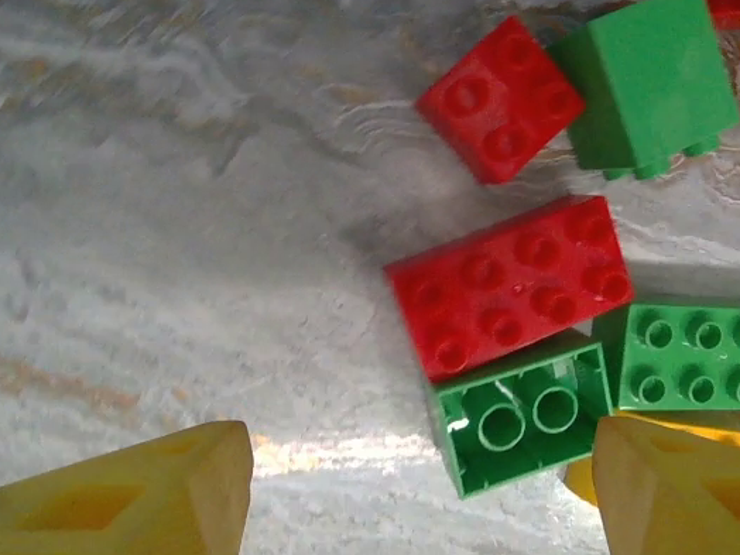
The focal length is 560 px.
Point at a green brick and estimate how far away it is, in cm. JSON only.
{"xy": [523, 415], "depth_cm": 15.9}
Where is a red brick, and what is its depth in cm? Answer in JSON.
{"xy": [507, 284], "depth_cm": 14.8}
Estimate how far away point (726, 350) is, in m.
0.16
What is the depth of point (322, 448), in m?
0.16
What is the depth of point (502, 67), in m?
0.14
